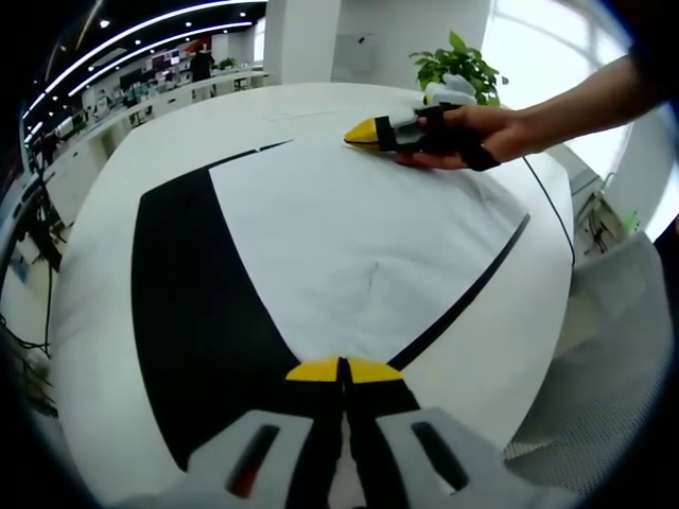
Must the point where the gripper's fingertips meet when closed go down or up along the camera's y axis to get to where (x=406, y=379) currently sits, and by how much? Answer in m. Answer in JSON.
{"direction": "down", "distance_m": 0.018}

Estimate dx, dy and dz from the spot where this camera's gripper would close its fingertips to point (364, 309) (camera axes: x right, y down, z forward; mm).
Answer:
(11, -23, 27)

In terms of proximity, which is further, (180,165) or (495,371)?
(180,165)

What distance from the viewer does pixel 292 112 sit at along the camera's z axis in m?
0.43

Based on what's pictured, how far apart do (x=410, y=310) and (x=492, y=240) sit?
13.3 cm

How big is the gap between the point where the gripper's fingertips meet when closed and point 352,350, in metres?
0.01

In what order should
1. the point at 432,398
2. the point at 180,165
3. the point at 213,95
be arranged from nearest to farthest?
the point at 432,398, the point at 180,165, the point at 213,95

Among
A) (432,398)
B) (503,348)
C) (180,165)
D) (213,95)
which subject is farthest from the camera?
(213,95)

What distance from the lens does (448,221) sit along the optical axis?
0.674ft

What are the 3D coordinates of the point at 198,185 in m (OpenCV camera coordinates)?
(-0.175, -0.085, 0.223)

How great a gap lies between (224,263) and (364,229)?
0.390 ft

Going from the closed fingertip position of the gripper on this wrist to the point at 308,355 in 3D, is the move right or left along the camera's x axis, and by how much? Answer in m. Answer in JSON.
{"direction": "left", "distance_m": 0.023}

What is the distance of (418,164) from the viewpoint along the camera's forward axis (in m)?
0.26

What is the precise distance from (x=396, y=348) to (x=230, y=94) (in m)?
1.01

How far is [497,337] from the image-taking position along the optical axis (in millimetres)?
137

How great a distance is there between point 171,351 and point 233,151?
28.8cm

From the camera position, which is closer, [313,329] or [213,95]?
[313,329]

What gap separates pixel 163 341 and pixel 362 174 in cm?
25.4

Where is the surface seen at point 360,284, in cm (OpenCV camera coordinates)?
(1.3, 2.1, 15.4)

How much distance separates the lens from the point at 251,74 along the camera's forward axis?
62.47 inches

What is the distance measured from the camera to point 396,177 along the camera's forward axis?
24.8 cm

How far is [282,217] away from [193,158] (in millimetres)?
231

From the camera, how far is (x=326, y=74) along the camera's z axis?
7.447 feet

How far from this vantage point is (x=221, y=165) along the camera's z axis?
0.25 metres

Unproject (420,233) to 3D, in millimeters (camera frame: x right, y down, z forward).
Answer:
(70, -18, 190)

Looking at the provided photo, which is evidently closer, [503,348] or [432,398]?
[432,398]

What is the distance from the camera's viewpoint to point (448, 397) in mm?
110
